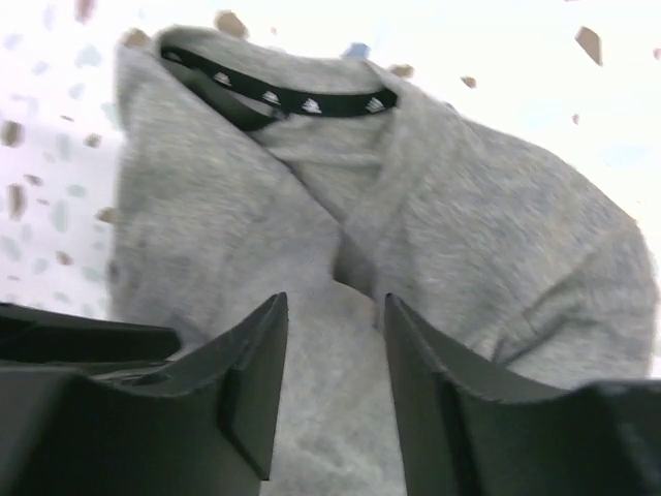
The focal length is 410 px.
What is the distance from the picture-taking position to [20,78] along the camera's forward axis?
10.14 inches

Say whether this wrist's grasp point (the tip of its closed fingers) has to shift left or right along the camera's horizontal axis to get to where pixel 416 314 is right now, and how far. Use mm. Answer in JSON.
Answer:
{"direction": "right", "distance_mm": 24}

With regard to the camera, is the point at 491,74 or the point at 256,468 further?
the point at 491,74

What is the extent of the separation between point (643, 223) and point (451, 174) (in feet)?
0.299

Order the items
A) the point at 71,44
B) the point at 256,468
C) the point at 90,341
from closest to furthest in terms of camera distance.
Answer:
1. the point at 256,468
2. the point at 90,341
3. the point at 71,44

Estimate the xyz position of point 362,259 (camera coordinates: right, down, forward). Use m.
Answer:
(0.012, 0.003, 0.210)

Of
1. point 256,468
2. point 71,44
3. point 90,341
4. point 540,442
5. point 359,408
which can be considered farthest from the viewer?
point 71,44

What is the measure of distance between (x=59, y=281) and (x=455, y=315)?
265mm

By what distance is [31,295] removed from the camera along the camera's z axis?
0.950ft

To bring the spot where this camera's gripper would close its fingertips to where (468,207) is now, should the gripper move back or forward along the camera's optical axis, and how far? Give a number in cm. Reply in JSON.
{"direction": "forward", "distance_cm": 3.2}

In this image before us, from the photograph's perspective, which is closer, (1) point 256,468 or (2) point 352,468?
(1) point 256,468

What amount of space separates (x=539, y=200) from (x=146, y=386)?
16.8 centimetres

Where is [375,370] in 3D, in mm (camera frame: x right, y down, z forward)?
(19, 59, 208)

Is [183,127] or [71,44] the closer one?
[183,127]

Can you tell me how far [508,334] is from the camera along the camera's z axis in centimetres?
19.3

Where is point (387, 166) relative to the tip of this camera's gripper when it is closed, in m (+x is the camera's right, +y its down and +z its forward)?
(0.024, -0.058, 0.038)

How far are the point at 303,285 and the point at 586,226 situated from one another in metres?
0.133

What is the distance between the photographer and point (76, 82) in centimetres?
24.7

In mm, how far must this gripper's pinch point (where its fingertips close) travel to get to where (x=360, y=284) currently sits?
64

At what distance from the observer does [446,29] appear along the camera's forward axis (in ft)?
0.621

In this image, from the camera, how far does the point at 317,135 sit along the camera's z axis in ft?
0.686

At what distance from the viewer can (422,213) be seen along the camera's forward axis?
189 millimetres

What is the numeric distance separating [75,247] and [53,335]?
122 millimetres

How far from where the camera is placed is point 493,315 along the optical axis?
0.188 m

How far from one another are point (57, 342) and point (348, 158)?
6.06 inches

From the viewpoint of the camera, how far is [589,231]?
0.175m

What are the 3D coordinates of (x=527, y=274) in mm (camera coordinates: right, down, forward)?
(82, 9, 176)
